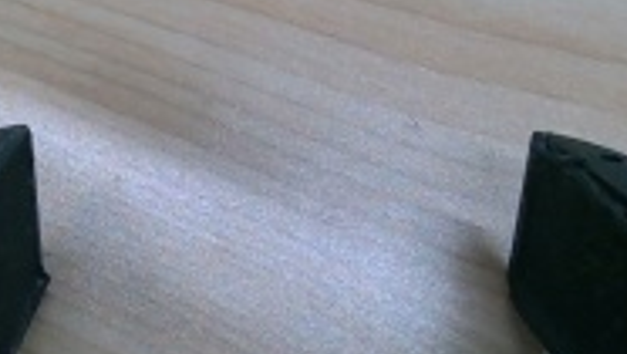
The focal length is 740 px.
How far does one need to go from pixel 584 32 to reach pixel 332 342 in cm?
7.2

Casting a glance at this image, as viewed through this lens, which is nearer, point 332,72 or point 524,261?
point 524,261

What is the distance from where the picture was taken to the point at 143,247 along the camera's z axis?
105mm

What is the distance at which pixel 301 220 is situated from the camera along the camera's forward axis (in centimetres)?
11.0

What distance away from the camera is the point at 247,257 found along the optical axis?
0.349ft

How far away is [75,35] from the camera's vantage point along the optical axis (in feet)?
0.395

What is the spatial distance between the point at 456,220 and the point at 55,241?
0.060 metres

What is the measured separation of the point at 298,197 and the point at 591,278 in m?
0.044

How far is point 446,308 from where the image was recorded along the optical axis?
0.350ft

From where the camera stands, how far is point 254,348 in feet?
0.330

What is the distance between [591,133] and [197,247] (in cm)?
6.6

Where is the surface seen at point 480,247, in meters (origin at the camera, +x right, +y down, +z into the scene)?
(0.024, 0.010, 0.112)

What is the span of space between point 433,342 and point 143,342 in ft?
0.130

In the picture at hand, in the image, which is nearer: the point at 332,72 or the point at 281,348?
the point at 281,348

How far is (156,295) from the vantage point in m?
0.102

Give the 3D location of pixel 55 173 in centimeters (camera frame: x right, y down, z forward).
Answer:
(-4.0, 0.0, 10.8)

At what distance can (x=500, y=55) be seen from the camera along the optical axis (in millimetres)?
128

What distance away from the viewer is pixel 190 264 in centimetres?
10.5

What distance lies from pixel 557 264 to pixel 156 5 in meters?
0.078

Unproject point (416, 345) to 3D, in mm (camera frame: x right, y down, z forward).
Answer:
(14, 23, 104)
